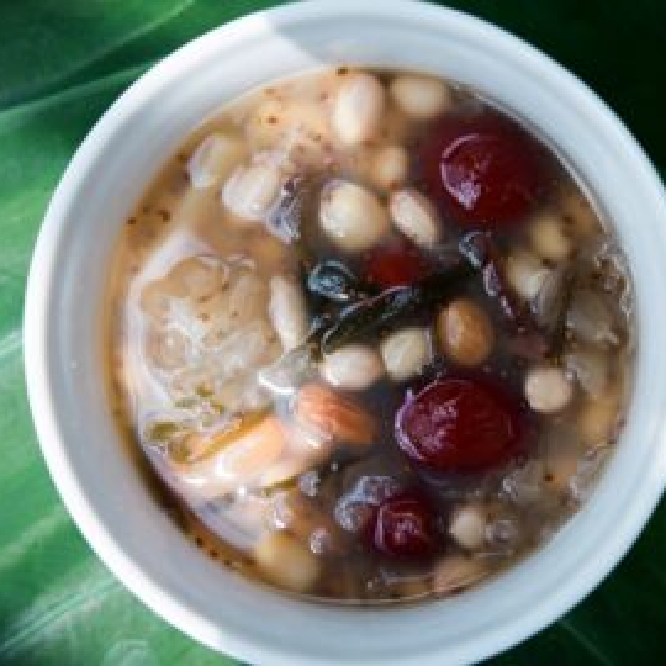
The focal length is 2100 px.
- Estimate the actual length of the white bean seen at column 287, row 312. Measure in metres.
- approximately 0.012 metres
